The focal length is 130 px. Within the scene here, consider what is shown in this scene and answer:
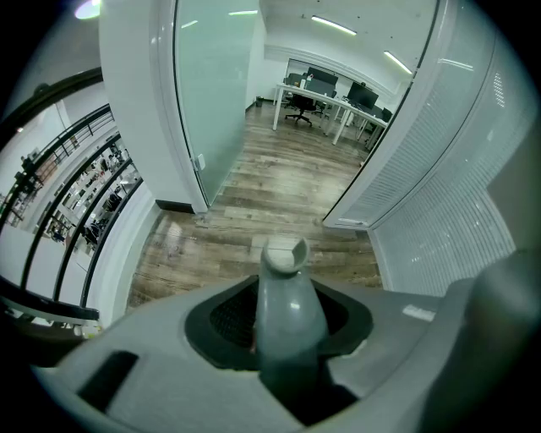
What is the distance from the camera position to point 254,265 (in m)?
0.736

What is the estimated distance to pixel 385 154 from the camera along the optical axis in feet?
1.540

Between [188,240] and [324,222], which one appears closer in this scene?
[188,240]

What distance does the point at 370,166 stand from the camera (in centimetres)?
55.2

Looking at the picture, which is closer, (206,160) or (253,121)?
(206,160)

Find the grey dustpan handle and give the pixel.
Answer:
(283, 288)

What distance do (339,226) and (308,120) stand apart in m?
3.128

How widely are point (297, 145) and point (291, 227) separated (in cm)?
154.7

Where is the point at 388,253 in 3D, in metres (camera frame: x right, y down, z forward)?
(0.942, 0.317, 0.815)

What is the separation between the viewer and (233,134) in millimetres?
1046

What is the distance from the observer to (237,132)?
1110mm

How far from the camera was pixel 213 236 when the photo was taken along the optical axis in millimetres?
799

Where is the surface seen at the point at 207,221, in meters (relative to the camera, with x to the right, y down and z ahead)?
(-0.476, 0.045, 0.856)

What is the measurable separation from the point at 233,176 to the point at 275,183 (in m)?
0.416

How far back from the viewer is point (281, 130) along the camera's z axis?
2.165 meters

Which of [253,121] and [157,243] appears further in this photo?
[253,121]

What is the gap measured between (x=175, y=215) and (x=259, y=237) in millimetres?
668

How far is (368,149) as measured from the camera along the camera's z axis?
2792mm
